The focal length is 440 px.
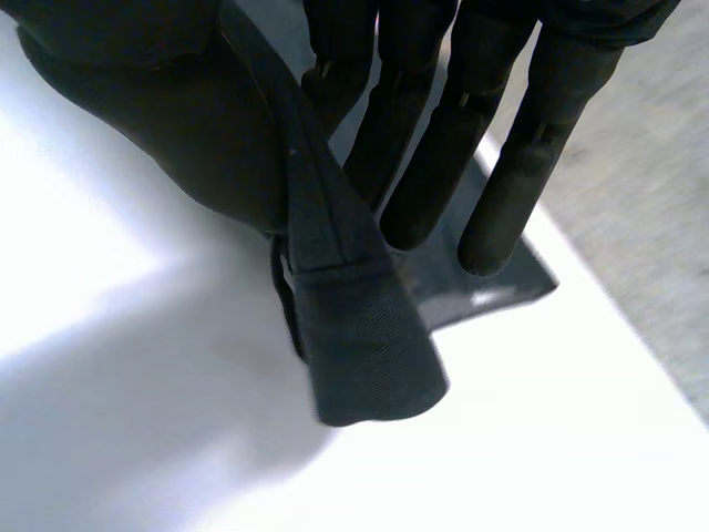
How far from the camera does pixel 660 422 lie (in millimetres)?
462

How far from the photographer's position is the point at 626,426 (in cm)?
40.5

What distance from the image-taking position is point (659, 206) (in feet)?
1.697

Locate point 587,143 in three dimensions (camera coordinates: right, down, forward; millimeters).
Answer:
(299, -150, 546)

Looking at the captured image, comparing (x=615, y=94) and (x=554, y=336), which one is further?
(x=615, y=94)

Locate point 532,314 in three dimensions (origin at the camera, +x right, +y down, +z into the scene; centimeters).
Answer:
(16.9, 4.8, 40.4)

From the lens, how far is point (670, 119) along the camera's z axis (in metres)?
0.490

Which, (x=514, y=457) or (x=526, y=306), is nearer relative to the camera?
(x=514, y=457)

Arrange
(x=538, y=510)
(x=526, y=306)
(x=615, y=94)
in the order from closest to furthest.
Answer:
(x=538, y=510), (x=526, y=306), (x=615, y=94)

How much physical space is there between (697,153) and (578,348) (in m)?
0.268

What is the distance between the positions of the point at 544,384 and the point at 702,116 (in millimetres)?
364

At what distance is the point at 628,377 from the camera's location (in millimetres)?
474

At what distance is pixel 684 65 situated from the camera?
0.472 metres

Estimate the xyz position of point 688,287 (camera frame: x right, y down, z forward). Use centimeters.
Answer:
(40.7, 3.0, 52.0)

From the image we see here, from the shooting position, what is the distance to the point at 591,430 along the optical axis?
36.1 cm

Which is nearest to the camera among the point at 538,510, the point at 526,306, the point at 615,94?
the point at 538,510

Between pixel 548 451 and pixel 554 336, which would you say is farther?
pixel 554 336

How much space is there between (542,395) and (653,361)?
313 millimetres

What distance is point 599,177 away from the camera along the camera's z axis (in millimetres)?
547

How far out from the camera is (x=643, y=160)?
0.515 m

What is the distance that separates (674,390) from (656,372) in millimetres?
37

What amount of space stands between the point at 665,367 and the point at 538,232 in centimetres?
24.4

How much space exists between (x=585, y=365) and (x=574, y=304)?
8.7 cm
